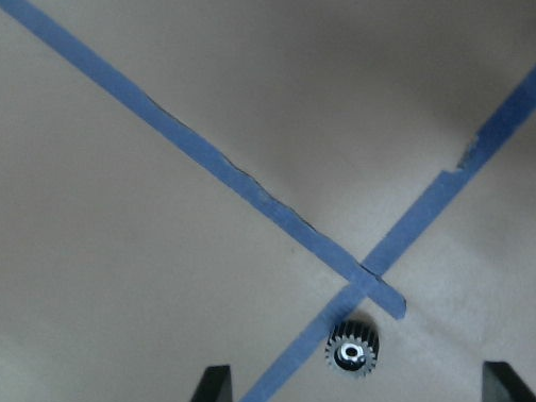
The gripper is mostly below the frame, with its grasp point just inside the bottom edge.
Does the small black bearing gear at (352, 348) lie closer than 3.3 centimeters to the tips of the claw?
no
